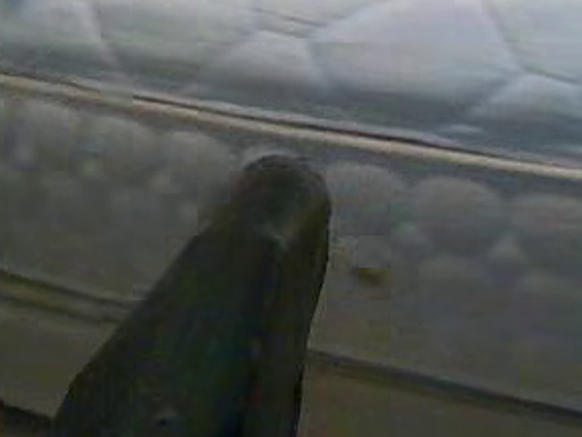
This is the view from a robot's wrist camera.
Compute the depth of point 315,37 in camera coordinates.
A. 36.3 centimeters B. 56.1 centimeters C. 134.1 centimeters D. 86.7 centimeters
B
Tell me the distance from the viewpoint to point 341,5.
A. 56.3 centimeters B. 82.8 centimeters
A
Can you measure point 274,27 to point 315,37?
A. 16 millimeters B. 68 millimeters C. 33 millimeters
C
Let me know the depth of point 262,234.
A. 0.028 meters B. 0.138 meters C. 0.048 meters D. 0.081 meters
D
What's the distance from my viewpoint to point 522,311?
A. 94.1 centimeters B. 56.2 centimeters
B
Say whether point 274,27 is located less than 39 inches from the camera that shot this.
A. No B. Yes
B
